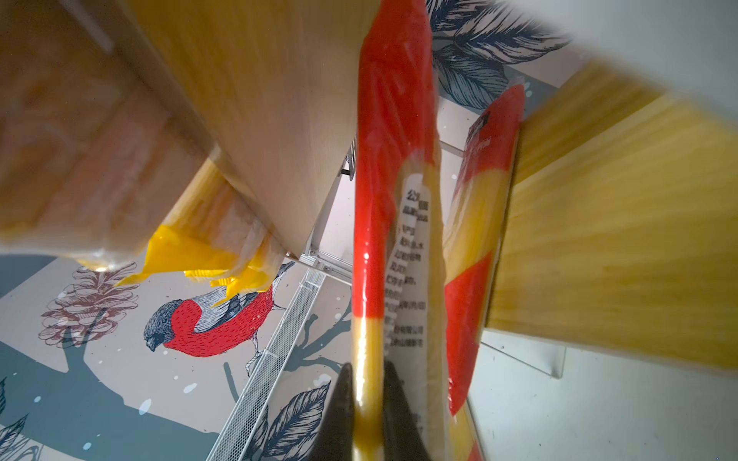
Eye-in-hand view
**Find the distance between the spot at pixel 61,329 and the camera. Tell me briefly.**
56.1 centimeters, roughly.

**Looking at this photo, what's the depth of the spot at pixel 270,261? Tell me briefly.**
I'd estimate 22.3 centimeters.

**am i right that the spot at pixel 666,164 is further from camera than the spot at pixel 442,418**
Yes.

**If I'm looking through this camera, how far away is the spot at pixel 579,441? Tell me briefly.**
That's 25.2 centimeters.

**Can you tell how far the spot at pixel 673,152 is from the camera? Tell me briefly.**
Somewhere near 11.3 centimeters.

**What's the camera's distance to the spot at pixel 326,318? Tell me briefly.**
The spot at pixel 326,318 sits about 75.5 centimeters away.

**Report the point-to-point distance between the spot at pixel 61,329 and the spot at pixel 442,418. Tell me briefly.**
That's roughly 85.1 centimeters.

